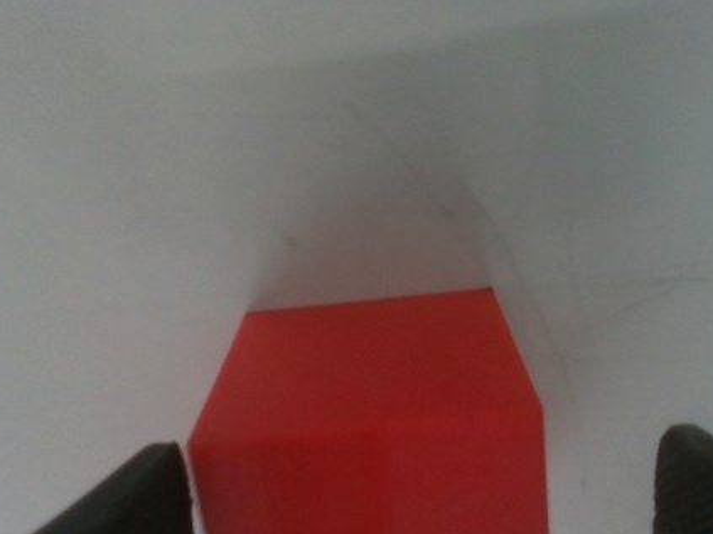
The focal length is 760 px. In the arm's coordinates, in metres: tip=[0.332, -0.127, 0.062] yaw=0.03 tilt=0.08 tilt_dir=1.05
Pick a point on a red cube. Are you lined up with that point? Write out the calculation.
Red cube: at (371, 438)
Where the gripper would land: (436, 486)
Offset right in the image ≈ -0.010 m
Offset up in the image ≈ 0.014 m
Image right, in the arm's axes = (cos(yaw), sin(yaw)) = (cos(0.03), sin(0.03)) = (1.000, 0.030)
Image up, in the arm's axes = (-sin(yaw), cos(yaw)) = (-0.030, 1.000)
Move = offset right × image right + offset up × image up = -0.010 × (1.000, 0.030) + 0.014 × (-0.030, 1.000) = (-0.010, 0.014) m
Goal = tip + move = (0.332, -0.127) + (-0.010, 0.014) = (0.322, -0.113) m
Length of the move = √((-0.010)² + 0.014²) = 0.017 m
Lined up (within 0.02 m)? 0.017 < 0.02, so yes
